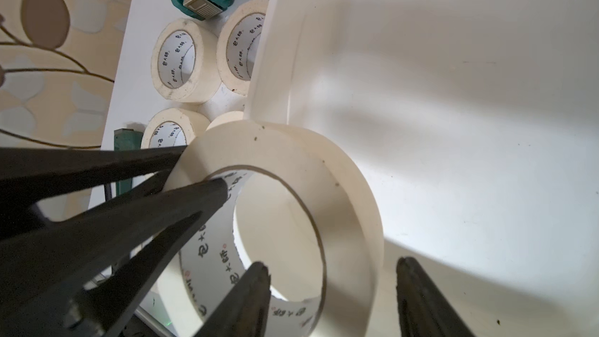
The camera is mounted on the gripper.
> Towing the roll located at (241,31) and the art tape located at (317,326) away from the lens together, is the roll the trailing one?
no
> Would the camera flash's light be stronger by the time it reached the art tape than at the roll?
yes
